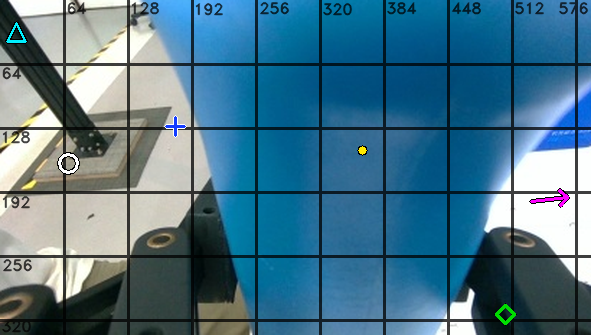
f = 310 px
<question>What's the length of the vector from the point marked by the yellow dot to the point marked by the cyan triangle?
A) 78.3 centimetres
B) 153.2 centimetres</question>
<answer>B</answer>
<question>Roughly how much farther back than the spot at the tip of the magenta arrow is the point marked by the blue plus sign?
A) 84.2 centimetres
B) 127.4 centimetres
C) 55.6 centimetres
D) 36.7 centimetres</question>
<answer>B</answer>
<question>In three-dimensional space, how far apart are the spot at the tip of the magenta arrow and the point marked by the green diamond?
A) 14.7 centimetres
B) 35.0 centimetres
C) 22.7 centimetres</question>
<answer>B</answer>
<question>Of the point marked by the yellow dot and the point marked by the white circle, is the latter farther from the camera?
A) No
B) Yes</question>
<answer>B</answer>
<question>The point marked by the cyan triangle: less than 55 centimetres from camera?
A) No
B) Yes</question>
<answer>A</answer>
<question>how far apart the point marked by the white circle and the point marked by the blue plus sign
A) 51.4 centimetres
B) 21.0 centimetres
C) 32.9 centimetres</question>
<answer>A</answer>
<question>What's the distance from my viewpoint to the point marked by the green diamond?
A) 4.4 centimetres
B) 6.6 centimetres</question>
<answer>B</answer>
